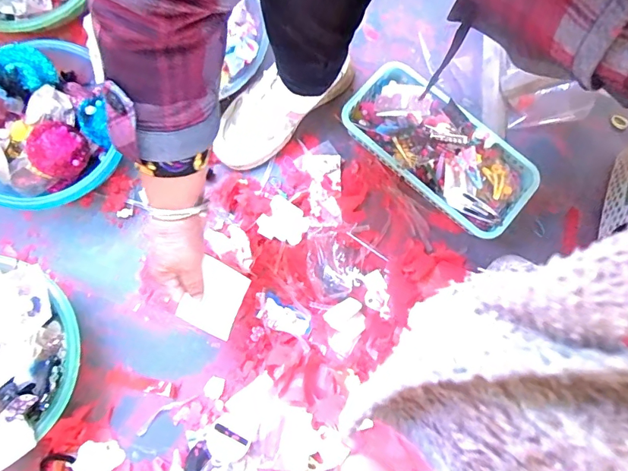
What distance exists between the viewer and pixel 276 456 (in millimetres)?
541

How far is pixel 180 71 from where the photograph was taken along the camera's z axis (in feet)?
1.126

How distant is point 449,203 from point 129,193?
0.437 m

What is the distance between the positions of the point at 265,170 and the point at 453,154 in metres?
0.258

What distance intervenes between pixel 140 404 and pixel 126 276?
16.8 cm

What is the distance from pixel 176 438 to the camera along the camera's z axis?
0.558m

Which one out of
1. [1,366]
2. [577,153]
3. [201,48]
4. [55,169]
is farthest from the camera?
[577,153]

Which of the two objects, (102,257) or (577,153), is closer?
(102,257)

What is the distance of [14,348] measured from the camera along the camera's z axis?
19.17 inches

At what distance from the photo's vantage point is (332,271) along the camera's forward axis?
0.599 meters

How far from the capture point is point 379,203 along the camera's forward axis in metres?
0.622

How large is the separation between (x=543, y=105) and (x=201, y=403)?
25.41 inches

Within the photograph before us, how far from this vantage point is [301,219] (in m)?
0.613

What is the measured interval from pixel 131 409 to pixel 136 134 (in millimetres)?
377

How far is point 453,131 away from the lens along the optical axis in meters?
0.583

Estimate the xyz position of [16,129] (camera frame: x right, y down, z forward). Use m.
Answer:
(-0.383, -0.136, 0.567)

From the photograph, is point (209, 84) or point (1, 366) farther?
point (1, 366)

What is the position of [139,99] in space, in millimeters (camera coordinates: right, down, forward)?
(-138, -107, 347)

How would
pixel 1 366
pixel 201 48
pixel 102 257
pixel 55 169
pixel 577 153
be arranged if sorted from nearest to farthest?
1. pixel 201 48
2. pixel 1 366
3. pixel 55 169
4. pixel 102 257
5. pixel 577 153

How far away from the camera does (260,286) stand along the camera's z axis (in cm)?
59.4

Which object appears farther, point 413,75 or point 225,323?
point 413,75

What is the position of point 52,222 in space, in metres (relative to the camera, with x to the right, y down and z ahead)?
(-0.362, -0.018, 0.611)

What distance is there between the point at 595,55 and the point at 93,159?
596mm
